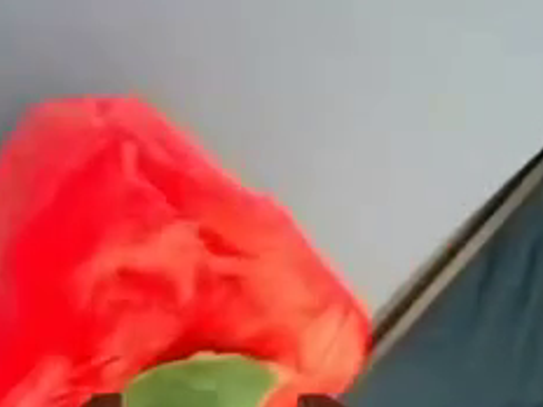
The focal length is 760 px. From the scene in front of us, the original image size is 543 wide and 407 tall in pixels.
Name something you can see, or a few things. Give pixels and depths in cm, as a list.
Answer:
- red pepper [108, 270]: 10.1 cm

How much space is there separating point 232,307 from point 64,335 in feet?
0.08

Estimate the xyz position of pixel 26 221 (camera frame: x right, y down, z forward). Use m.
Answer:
(-0.036, 0.002, 0.109)

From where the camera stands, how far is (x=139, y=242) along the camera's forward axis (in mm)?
103

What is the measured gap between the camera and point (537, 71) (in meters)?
0.24

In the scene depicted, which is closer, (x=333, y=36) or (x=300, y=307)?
(x=300, y=307)

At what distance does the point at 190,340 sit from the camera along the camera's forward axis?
0.11 m

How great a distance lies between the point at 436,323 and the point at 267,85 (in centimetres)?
40.4

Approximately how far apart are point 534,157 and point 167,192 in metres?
0.17

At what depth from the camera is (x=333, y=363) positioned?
12.0 cm

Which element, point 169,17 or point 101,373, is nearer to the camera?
point 101,373

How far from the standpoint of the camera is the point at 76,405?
0.10 meters

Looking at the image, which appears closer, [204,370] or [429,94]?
[204,370]

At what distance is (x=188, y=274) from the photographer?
0.10 m

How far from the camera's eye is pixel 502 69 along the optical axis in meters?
0.23

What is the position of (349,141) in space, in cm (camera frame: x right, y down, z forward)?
(1.9, -1.6, 20.9)

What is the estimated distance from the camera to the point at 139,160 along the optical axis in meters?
0.11
